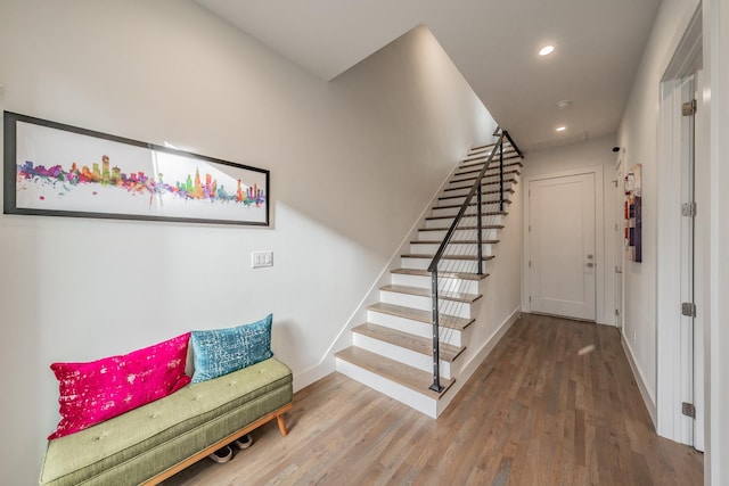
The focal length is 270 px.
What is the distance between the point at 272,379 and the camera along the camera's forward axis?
1715 millimetres

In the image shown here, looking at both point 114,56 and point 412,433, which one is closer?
point 114,56

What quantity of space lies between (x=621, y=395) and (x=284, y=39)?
12.7ft

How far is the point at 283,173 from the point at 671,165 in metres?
2.63

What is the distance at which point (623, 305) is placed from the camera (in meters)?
3.20

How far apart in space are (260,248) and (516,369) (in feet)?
8.74

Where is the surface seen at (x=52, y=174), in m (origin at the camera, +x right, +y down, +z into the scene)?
(-1.48, -0.32, 1.27)

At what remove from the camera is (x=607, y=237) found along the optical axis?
12.7 ft

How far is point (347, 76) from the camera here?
9.16ft

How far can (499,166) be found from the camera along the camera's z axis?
3914mm

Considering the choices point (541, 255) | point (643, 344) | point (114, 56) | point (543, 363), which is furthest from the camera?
point (541, 255)

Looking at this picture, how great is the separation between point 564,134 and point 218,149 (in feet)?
14.6

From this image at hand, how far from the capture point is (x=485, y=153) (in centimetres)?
523

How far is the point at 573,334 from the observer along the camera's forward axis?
354cm

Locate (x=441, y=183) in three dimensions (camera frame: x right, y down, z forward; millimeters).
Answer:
(1290, -994, 4477)

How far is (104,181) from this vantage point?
1.40 meters

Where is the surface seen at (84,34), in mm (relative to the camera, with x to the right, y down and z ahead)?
(-1423, -1061, 1357)

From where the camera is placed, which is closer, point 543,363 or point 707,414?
point 707,414

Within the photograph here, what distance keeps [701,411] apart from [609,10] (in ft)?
8.62

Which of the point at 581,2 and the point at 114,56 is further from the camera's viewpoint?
the point at 581,2

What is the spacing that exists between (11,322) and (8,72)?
43.5 inches

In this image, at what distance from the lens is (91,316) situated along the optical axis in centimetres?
137

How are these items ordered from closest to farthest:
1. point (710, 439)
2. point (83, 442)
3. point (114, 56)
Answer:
point (710, 439) < point (83, 442) < point (114, 56)
